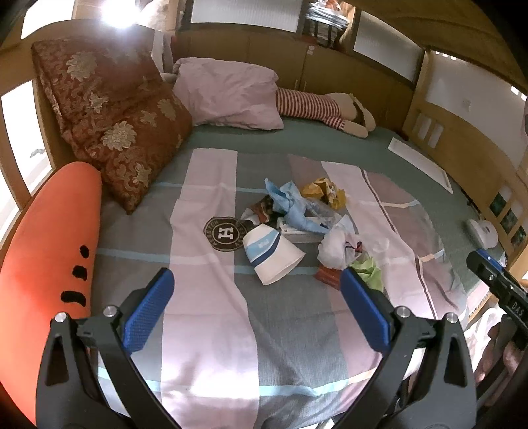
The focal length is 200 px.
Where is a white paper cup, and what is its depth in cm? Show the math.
Pixel: (272, 256)
Edges: (253, 266), (285, 237)
Span in the image = √((285 - 253)² + (266 - 237)²) = 43 px
Real span ≈ 7.2 cm
Depth = focal length · real span / span in the image = 200 · 7.2 / 43 = 33.5 cm
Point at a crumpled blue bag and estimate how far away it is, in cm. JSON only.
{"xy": [290, 205], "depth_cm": 35.9}
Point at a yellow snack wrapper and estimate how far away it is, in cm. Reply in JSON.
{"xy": [325, 193], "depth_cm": 41.8}
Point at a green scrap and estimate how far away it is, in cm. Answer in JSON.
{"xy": [368, 269], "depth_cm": 30.1}
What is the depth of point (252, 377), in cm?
19.9
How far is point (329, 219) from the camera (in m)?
0.367
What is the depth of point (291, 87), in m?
1.165
